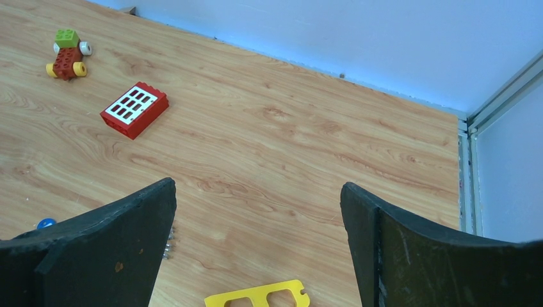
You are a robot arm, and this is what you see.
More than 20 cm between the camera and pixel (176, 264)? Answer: Yes.
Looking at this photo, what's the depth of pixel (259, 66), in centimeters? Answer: Approximately 61.1 cm.
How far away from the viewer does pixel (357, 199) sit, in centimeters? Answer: Approximately 11.9 cm.
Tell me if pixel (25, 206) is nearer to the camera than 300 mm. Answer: No.
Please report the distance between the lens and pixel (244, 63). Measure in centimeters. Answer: Approximately 61.2 cm.
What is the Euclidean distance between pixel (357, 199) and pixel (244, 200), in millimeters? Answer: Approximately 335 mm.
